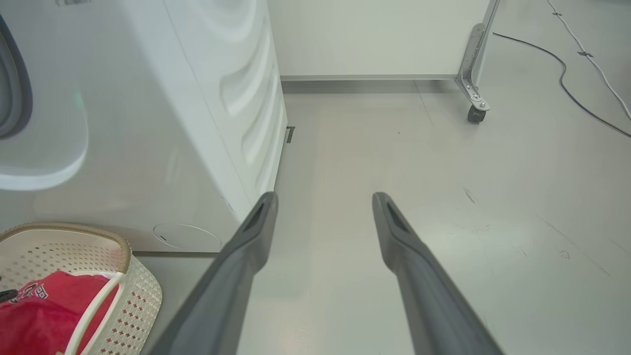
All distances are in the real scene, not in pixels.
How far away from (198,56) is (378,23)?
26.81 inches

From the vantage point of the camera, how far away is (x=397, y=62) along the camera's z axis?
2.672ft

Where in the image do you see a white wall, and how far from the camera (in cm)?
(375, 34), 75.7 cm

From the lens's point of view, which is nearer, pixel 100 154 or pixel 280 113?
pixel 100 154

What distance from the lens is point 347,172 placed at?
663 millimetres

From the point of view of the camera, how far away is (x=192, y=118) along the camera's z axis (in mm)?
264

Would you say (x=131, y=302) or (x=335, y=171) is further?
(x=335, y=171)

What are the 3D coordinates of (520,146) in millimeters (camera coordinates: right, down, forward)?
(616, -140, 682)

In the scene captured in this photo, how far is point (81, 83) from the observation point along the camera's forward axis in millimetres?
218

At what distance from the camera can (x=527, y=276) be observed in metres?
0.44

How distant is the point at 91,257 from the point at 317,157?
56.5cm

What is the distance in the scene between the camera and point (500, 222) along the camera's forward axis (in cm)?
52.5

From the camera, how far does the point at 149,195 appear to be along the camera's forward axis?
0.34 metres

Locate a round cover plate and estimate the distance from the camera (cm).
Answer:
(187, 237), 43.9 cm

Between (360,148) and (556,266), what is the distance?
51.9cm

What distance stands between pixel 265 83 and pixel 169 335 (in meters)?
0.58

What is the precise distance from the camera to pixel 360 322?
41.4 centimetres

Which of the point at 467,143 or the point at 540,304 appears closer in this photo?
the point at 540,304

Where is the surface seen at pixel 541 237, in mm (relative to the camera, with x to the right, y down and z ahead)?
(492, 94, 489)
